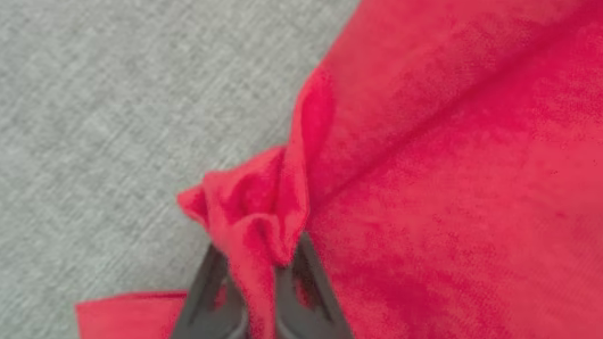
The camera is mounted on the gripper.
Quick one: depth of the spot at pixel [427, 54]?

94 mm.

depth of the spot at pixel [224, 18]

119 mm.

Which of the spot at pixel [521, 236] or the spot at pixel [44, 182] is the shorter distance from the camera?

The spot at pixel [521, 236].

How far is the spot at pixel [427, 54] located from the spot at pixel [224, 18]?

46 mm.

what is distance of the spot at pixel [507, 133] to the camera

98 mm.

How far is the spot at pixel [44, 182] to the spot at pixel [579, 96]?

102 mm.

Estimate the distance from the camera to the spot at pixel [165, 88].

116 mm.

